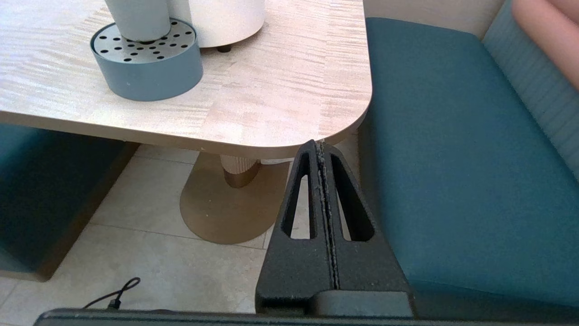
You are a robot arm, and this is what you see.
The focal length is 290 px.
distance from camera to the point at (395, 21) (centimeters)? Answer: About 128 centimeters from the camera.
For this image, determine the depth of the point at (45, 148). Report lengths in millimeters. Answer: Its depth is about 757 millimeters.
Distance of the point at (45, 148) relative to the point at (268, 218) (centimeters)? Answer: Best guess: 68 centimeters.
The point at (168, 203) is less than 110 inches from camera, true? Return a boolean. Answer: True
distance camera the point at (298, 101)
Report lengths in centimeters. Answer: The depth is 37 centimeters.
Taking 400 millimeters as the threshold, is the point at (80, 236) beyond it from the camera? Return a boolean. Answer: True
